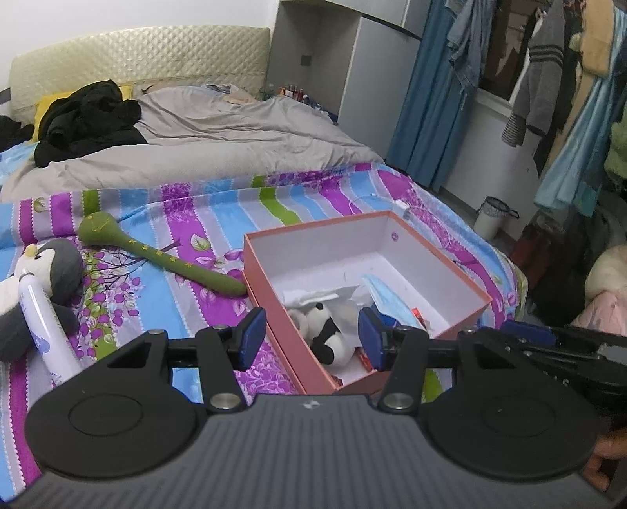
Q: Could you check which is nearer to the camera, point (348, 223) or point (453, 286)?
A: Point (453, 286).
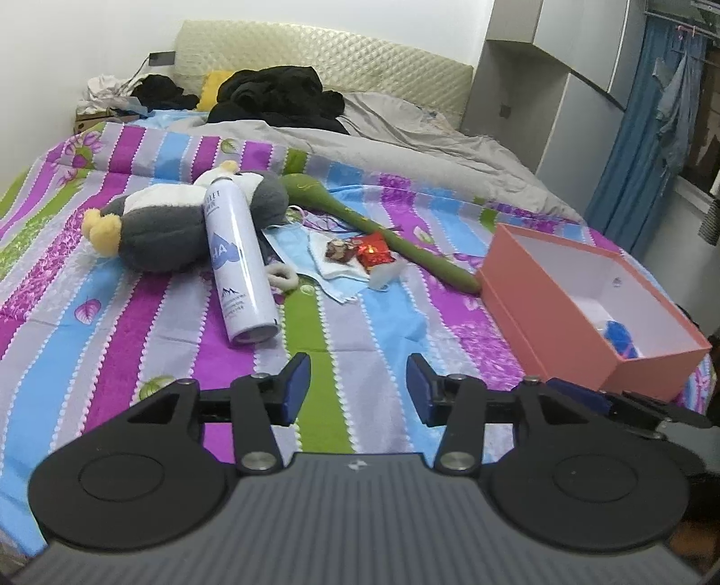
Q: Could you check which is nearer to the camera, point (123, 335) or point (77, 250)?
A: Point (123, 335).
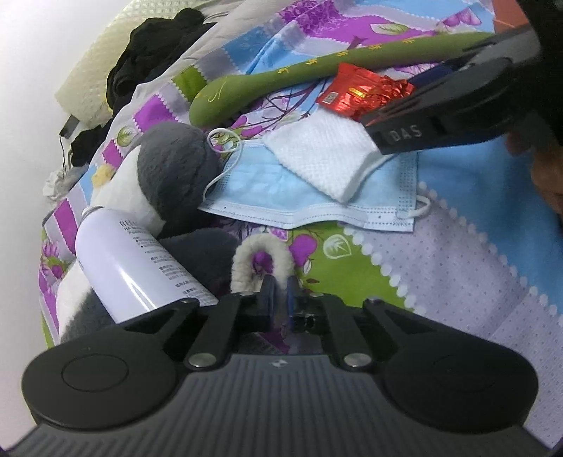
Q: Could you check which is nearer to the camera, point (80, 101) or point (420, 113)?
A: Point (420, 113).
